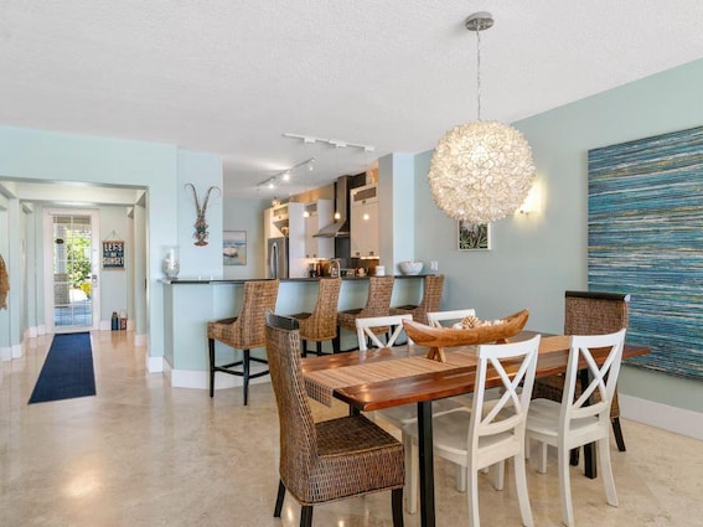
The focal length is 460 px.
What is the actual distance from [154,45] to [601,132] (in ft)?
11.2

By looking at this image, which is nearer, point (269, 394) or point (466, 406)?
point (466, 406)

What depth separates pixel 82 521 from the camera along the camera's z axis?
218cm

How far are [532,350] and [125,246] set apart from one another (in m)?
8.16

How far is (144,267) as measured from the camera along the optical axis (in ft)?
22.5

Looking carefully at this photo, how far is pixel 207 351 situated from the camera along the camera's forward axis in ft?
15.2

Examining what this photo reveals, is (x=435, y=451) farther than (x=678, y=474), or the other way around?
(x=678, y=474)

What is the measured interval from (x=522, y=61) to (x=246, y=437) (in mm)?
3251

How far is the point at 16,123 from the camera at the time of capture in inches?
165

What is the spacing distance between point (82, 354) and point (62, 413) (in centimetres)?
277

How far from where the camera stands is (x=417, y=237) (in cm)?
593

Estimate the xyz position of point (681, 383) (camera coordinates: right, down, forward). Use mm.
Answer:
(2359, 861, 3329)

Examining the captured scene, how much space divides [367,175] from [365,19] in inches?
176

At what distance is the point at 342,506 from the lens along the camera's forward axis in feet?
7.70

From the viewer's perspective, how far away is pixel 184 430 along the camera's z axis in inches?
133

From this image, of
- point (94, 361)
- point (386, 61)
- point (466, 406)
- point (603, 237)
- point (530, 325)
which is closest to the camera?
point (466, 406)

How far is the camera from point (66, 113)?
393 cm

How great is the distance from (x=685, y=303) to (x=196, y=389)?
418 cm

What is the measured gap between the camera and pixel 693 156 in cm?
321

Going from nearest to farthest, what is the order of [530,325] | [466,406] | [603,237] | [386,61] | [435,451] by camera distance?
[435,451] < [466,406] < [386,61] < [603,237] < [530,325]

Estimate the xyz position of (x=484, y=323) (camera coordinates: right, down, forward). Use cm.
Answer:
(73, 33, 253)

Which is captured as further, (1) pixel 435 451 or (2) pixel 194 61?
(2) pixel 194 61

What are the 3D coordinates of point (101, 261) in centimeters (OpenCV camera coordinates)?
(-460, -5, 826)
